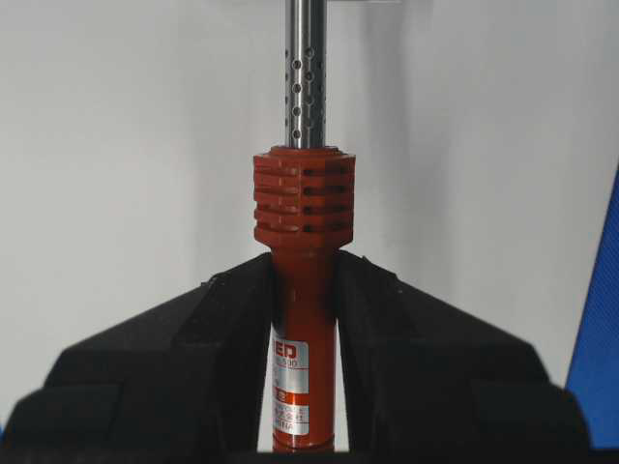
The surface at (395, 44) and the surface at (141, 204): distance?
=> 0.101 m
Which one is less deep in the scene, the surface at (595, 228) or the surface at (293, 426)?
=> the surface at (293, 426)
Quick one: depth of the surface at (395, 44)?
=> 0.202 m
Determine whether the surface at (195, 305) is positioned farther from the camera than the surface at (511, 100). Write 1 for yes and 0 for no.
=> 0
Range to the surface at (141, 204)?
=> 0.220 m
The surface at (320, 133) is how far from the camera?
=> 0.151 m
